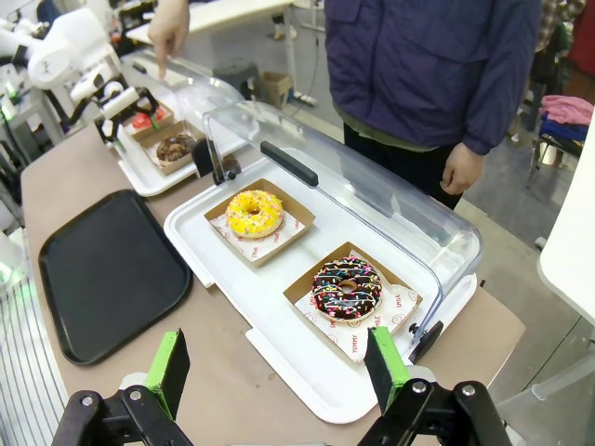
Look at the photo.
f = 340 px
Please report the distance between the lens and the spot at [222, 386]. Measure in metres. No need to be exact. about 0.40 m
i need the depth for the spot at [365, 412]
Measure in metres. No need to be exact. about 0.35 m
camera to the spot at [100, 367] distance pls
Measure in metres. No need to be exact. about 0.42 m
